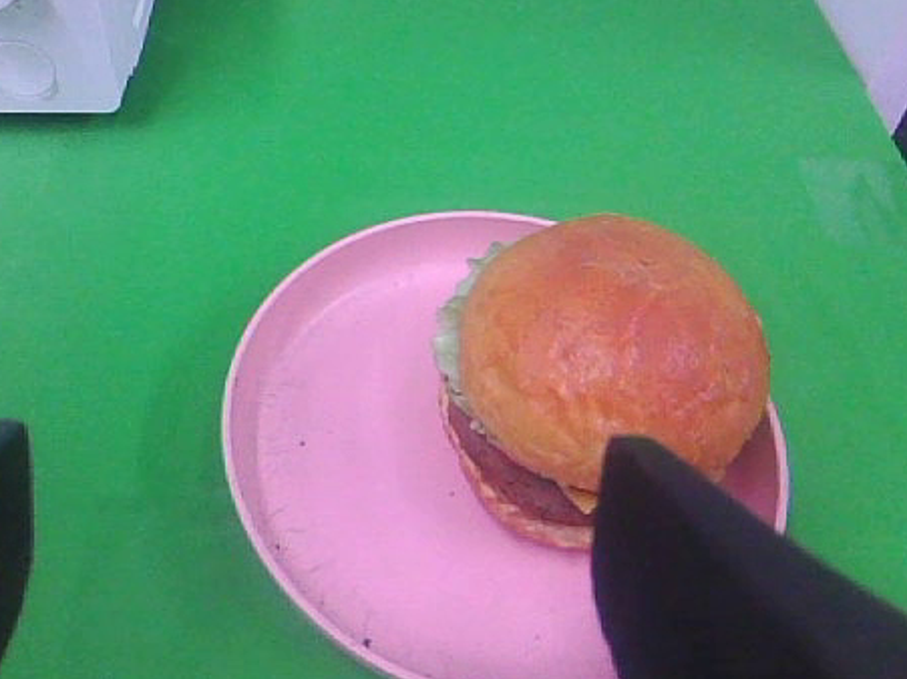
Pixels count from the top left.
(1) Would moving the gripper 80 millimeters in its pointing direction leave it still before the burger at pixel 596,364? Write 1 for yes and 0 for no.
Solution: 1
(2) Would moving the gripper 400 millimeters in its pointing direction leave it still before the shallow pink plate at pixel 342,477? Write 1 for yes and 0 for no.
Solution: 0
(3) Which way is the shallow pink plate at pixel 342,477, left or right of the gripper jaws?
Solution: right
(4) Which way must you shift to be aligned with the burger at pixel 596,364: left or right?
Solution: right
